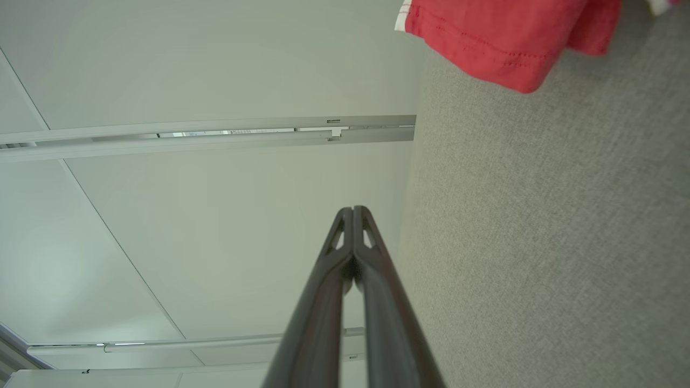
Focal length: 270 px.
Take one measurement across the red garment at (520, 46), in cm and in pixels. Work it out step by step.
Actual size ≈ 9.2 cm
Edge pixels: (430, 46), (607, 46)
Apparent size = 607 - 430 = 177 px
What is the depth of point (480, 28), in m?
0.132
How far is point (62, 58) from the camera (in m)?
0.524
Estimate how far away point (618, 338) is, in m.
0.115
